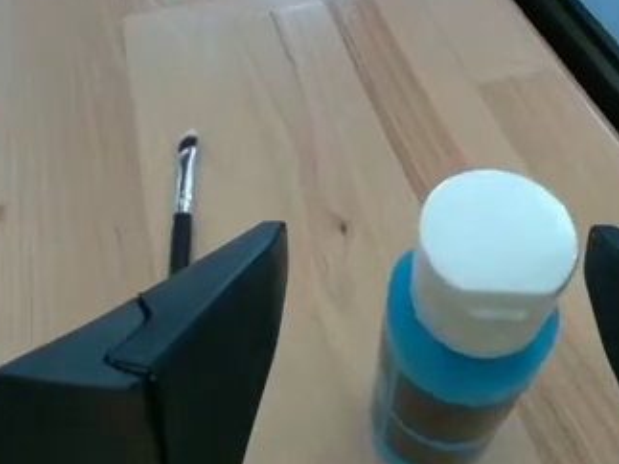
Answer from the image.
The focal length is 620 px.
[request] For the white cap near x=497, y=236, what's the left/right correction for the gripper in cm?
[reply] 1.0 centimetres to the right
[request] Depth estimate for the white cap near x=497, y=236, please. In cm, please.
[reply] about 10.2 centimetres
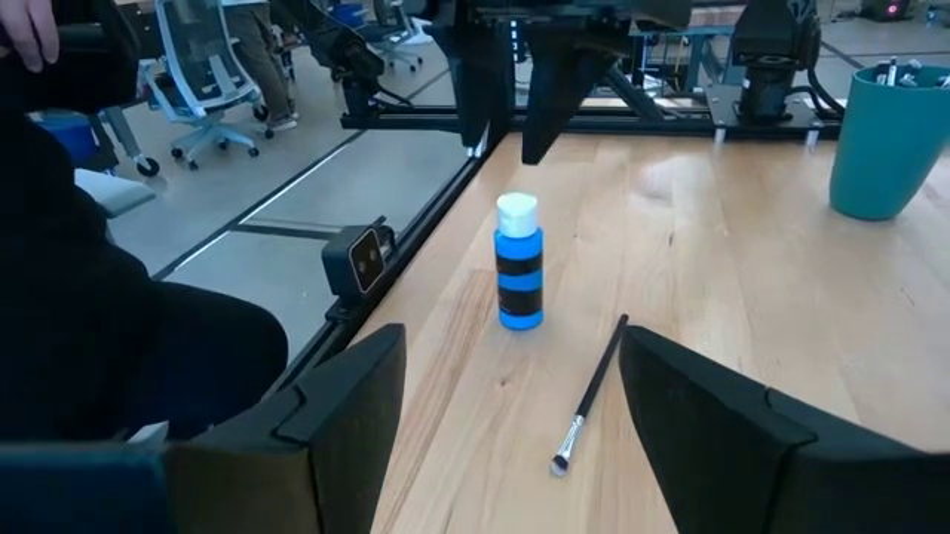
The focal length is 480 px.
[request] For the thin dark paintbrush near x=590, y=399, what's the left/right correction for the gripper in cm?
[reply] 6.2 centimetres to the right
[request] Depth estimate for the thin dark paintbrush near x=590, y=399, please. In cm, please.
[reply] about 29.8 centimetres
